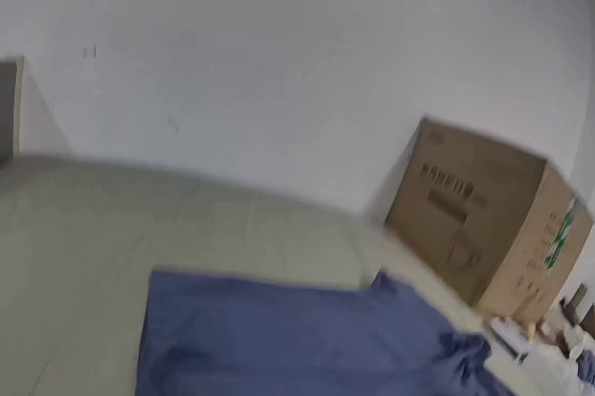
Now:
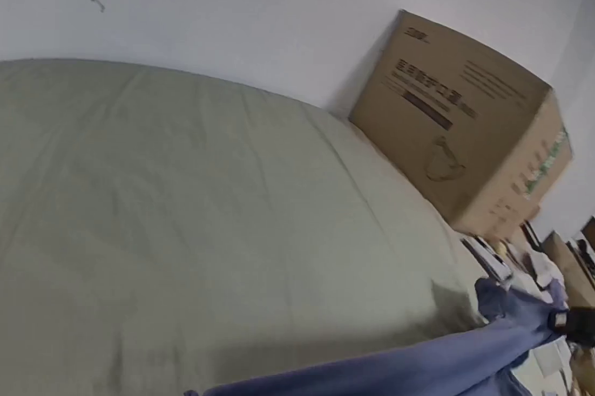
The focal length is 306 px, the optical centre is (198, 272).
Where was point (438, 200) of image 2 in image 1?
[461, 287]
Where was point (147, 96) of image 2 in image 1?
[208, 203]
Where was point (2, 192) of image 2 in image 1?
[100, 255]
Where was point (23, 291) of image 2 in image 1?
[109, 311]
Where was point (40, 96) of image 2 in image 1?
[127, 195]
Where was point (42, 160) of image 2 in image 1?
[128, 240]
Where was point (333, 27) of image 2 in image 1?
[365, 140]
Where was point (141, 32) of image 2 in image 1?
[207, 149]
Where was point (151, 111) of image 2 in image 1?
[209, 215]
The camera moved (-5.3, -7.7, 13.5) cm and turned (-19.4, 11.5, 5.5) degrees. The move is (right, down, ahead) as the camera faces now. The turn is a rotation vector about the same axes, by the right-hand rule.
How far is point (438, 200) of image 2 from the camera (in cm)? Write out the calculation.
Match in image 1: (461, 287)
Lens distortion: too large to triangulate
Depth by eye ≈ 66.3 cm
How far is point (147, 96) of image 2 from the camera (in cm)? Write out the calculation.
Match in image 1: (208, 203)
Lens distortion: too large to triangulate
Depth by eye ≈ 55.0 cm
